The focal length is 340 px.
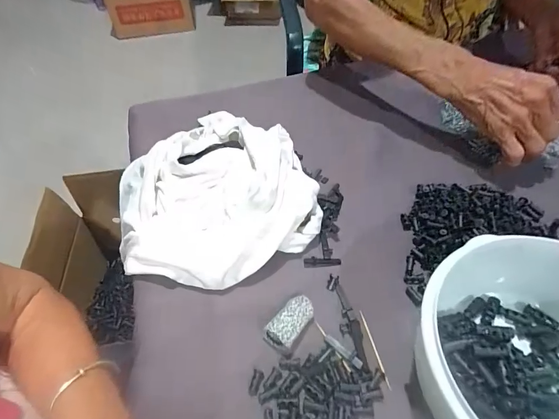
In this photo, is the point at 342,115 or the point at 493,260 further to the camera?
the point at 342,115

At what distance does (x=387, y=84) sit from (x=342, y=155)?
0.554 ft

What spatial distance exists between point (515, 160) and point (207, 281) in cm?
33.4

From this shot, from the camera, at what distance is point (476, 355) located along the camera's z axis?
26.0 centimetres

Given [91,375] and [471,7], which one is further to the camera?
[471,7]

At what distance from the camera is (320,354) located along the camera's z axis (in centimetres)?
28.1

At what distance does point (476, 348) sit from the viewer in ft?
0.857

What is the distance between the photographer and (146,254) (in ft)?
1.058

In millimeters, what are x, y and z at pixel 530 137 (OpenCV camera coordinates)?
(250, -72, 349)

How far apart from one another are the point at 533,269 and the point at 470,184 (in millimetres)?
143

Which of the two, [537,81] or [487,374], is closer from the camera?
[487,374]

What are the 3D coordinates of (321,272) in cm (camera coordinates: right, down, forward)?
(4.0, 6.0, 32.9)

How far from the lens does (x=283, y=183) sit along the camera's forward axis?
0.346 meters

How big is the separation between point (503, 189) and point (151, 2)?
174.9cm

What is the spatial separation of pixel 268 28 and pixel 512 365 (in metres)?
1.896

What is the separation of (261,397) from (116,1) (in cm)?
201.2

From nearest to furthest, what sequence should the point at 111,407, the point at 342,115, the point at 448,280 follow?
1. the point at 111,407
2. the point at 448,280
3. the point at 342,115

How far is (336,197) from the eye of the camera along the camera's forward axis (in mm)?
381

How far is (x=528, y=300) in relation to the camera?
29.1cm

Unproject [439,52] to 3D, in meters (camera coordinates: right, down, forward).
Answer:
(0.174, -0.170, 0.376)

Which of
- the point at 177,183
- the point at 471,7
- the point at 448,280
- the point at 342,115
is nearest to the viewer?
the point at 448,280

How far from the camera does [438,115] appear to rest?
18.09 inches

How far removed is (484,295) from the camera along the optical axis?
0.977ft
